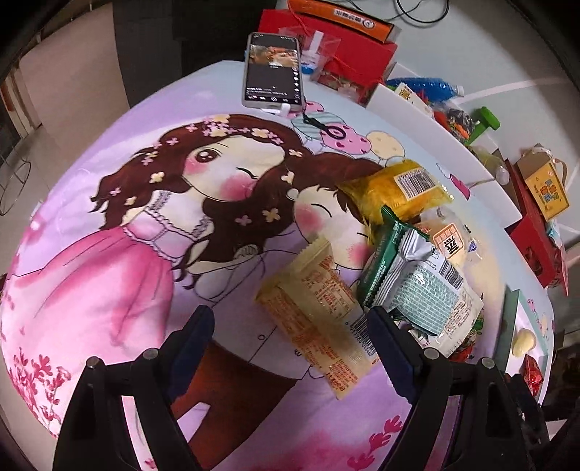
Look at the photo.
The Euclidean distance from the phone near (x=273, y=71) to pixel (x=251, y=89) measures 0.05 m.
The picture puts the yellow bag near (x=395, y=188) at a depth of 0.17 m.
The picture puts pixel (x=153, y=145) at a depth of 0.17 m.
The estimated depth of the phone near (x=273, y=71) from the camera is 0.22 m.
